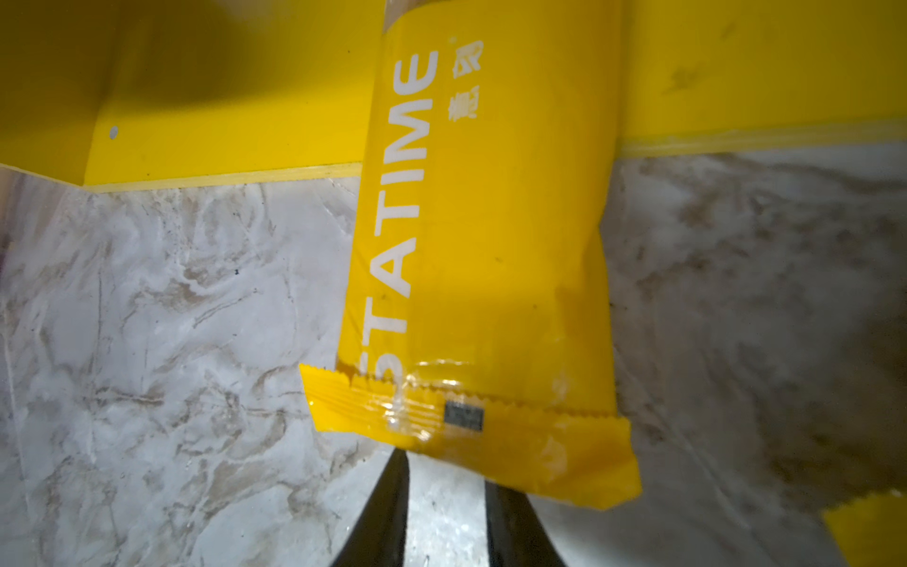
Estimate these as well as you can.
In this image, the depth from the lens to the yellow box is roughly 0.24 meters.
